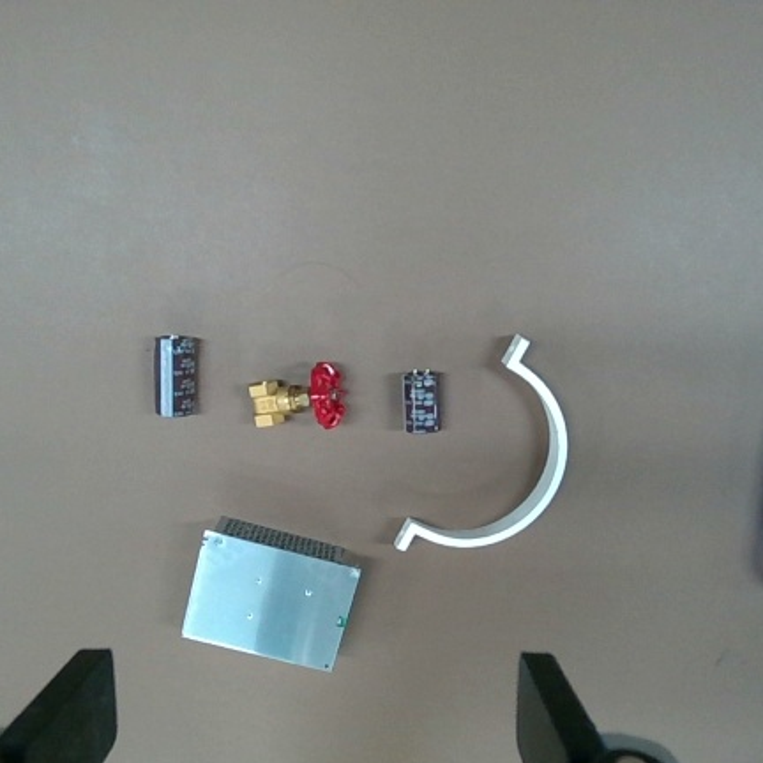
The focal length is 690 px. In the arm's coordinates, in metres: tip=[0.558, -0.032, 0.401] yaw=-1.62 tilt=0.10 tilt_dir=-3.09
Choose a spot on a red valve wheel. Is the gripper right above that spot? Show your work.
Red valve wheel: pixel (327, 392)
Going straight down, the gripper lands at: (340, 421)
Gap right in the picture ~ -0.009 m
Gap up in the picture ~ 0.024 m
Picture right, in the arm's axes = (cos(yaw), sin(yaw)) = (cos(-1.62), sin(-1.62)) = (-0.049, -0.999)
Picture up, in the arm's axes = (-sin(yaw), cos(yaw)) = (0.999, -0.049)
Move = gap right * picture right + gap up * picture up = -0.009 * (-0.049, -0.999) + 0.024 * (0.999, -0.049) = (0.024, 0.008) m
Target = tip + move = (0.558, -0.032) + (0.024, 0.008) = (0.582, -0.024) m
Distance to move = sqrt(0.024**2 + 0.008**2) = 0.025 m
Lined up (within 0.02 m)? 0.025 >= 0.02, so no
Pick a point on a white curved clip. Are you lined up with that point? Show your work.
White curved clip: pixel (532, 507)
Going straight down, the gripper lands at: (340, 421)
Gap right in the picture ~ 0.155 m
Gap up in the picture ~ -0.076 m
Picture right, in the arm's axes = (cos(yaw), sin(yaw)) = (cos(-1.62), sin(-1.62)) = (-0.049, -0.999)
Picture up, in the arm's axes = (-sin(yaw), cos(yaw)) = (0.999, -0.049)
Move = gap right * picture right + gap up * picture up = 0.155 * (-0.049, -0.999) + (-0.076) * (0.999, -0.049) = (-0.084, -0.151) m
Target = tip + move = (0.558, -0.032) + (-0.084, -0.151) = (0.474, -0.183) m
Distance to move = sqrt((-0.084)**2 + (-0.151)**2) = 0.173 m
Lined up (within 0.02 m)? 0.173 >= 0.02, so no
